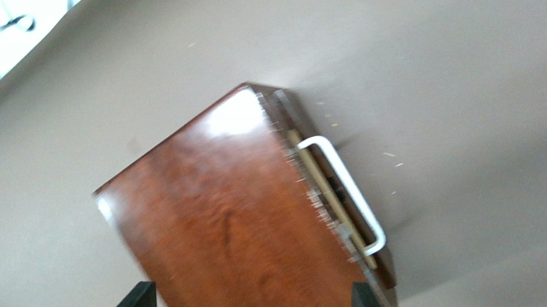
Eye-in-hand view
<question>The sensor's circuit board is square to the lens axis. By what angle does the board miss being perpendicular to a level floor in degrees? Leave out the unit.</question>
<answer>73</answer>
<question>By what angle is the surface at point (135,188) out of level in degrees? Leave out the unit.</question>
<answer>1</answer>
